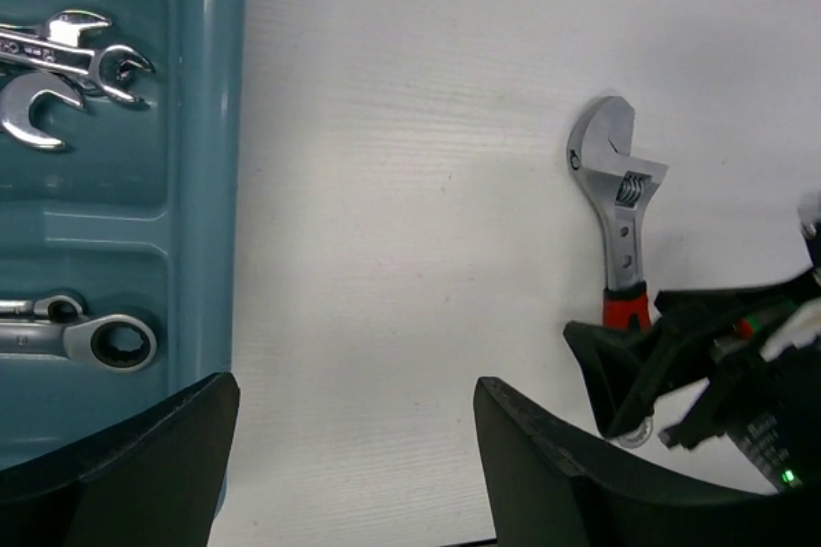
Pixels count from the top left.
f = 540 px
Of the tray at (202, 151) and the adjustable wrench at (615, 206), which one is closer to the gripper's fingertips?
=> The tray
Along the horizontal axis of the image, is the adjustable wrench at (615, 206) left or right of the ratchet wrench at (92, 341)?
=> Right
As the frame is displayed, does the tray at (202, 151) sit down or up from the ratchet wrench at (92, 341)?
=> Up
